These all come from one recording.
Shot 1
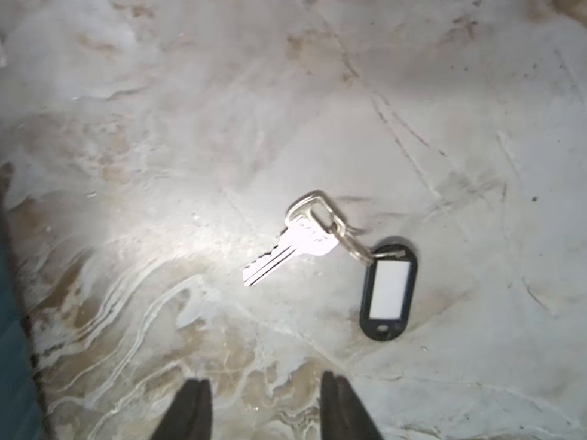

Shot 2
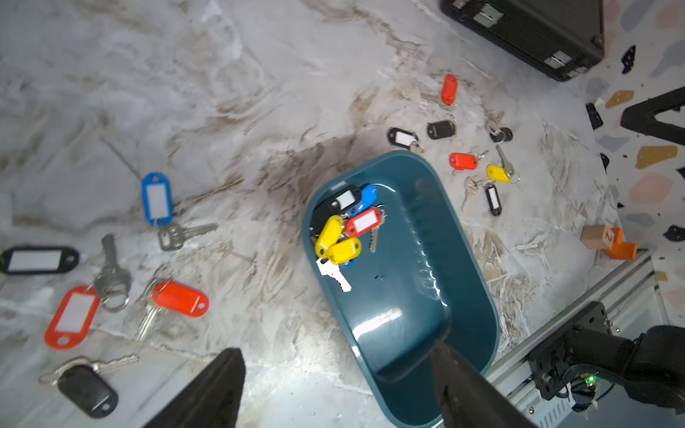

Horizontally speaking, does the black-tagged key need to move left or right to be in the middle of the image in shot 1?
left

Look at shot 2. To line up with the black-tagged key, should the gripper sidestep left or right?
left

